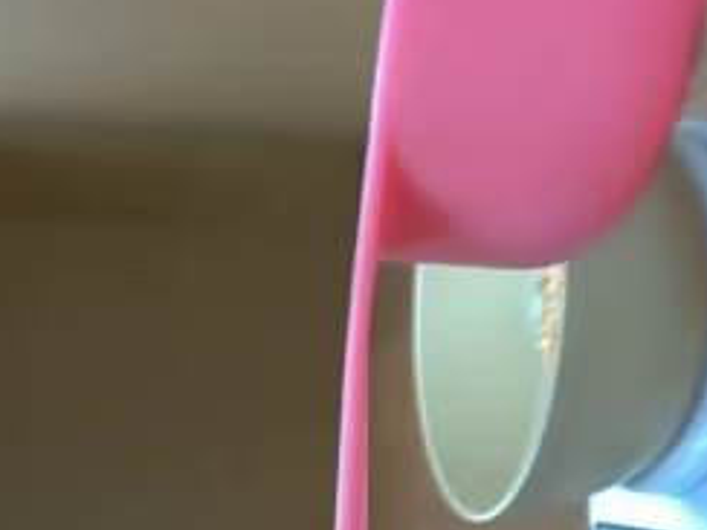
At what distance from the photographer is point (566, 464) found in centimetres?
29.7

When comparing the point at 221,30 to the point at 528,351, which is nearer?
the point at 528,351

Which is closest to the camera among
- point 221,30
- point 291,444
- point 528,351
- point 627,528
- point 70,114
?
point 627,528

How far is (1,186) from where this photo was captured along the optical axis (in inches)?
43.06

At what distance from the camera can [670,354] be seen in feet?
0.971

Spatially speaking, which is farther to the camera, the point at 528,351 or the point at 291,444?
the point at 291,444

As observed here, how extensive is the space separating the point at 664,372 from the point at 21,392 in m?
0.918

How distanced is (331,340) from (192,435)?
19.9 centimetres

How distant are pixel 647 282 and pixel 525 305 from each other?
0.465 feet

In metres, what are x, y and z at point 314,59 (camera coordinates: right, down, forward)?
(-0.038, -0.200, 0.932)

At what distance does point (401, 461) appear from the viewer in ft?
2.890

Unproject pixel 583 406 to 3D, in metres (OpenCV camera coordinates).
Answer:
(0.070, 0.043, 0.284)

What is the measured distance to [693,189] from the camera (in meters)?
0.316

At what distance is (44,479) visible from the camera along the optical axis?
106.3cm

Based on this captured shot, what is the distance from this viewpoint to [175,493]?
3.534ft

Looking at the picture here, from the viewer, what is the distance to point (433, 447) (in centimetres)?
40.0

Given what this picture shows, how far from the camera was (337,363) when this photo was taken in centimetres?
112.6

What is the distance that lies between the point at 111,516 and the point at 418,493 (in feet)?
1.406

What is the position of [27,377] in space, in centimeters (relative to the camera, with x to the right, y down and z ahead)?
(-37.5, 13.1, 107.3)

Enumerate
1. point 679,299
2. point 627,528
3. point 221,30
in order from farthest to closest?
point 221,30, point 627,528, point 679,299

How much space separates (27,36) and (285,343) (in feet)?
1.465

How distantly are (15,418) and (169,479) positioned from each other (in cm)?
18.9
